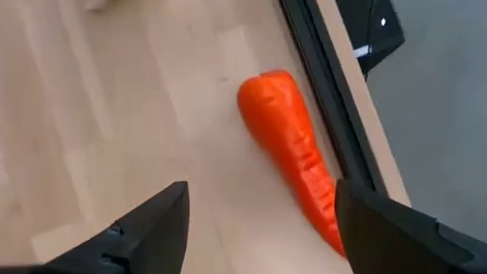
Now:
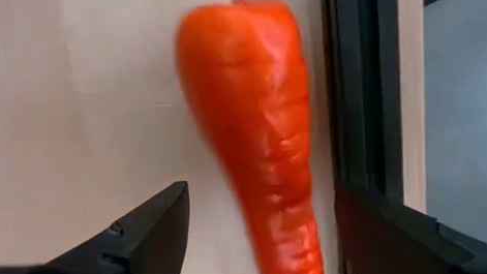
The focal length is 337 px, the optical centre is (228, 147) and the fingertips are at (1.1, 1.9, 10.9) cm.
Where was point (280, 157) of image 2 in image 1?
[299, 140]
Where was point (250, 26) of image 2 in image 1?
[271, 83]
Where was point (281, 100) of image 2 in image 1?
[293, 113]
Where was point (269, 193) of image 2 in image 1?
[298, 161]
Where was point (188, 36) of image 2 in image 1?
[242, 94]
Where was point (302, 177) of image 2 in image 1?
[314, 150]
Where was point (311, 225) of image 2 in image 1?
[326, 178]
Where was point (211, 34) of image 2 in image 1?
[253, 90]
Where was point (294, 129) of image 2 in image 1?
[302, 126]
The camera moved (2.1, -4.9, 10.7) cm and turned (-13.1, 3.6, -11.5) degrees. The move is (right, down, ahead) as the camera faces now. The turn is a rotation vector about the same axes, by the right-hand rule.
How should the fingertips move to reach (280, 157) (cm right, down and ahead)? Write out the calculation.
In image 1: (299, 140)
Lens distortion: small
With the camera's turn undone = (299, 140) rotated by (13.1, -3.6, 11.5) degrees = (287, 75)
Parallax in y = 75 - 157 = -82 px
Pixels from centre = 75 - 147 = -72 px
Depth = (focal length * move down - pixels from centre * move ahead) / parallax = (337 * (-4.9) - (-72) * 10.7) / (-82) = (-1651.3 - (-770.4)) / (-82) = -880.9 / (-82) = 10.7 cm
Right of the camera = (x - centre x) * depth / focal length = (280 - 228) * 10.7 / 337 = 1.7 cm
Down from the camera = (y - centre y) * depth / focal length = (157 - 147) * 10.7 / 337 = 0.3 cm
Offset = (right, down, depth) - fingertips = (1.7, 0.3, 10.7) - (1.1, 1.9, 10.9) = (0.6, -1.6, -0.2) cm
Between the fingers? maybe
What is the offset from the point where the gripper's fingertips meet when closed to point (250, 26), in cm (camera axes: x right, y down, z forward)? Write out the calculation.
In image 1: (271, 83)
Lens distortion: small
With the camera's turn undone = (271, 83) rotated by (13.1, -3.6, 11.5) degrees = (273, 8)
Parallax in x = 273 - 250 = 23 px
Pixels from centre = 273 - 228 = 45 px
Depth = (focal length * move right - pixels from centre * move ahead) / parallax = (337 * 2.1 - 45 * 10.7) / 23 = (707.7 - 481.5) / 23 = 226.2 / 23 = 9.8 cm
Right of the camera = (x - centre x) * depth / focal length = (250 - 228) * 9.8 / 337 = 0.6 cm
Down from the camera = (y - centre y) * depth / focal length = (26 - 147) * 9.8 / 337 = -3.5 cm
Offset = (right, down, depth) - fingertips = (0.6, -3.5, 9.8) - (1.1, 1.9, 10.9) = (-0.5, -5.4, -1.1) cm
Between the fingers? no
